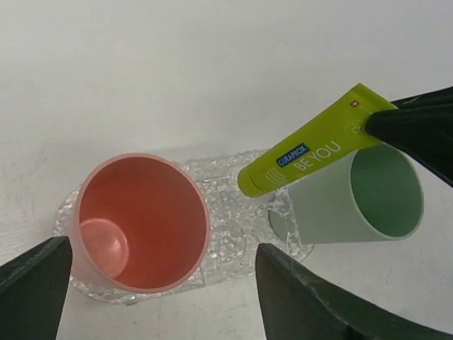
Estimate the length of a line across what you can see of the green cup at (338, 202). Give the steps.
True span ≈ 11.0 cm
Edges: (295, 212), (419, 186)
Apparent span = √((419 - 295)² + (212 - 186)²) = 127 px
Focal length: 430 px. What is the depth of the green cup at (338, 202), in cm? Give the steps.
Distance = focal length × true span / apparent span = 430 × 11.0 / 127 = 37.2 cm
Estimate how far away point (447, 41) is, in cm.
68.7
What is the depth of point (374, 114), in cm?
24.1
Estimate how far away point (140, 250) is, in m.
0.363
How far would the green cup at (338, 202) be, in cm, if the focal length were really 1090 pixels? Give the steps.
Distance = focal length × true span / apparent span = 1090 × 11.0 / 127 = 94.4 cm
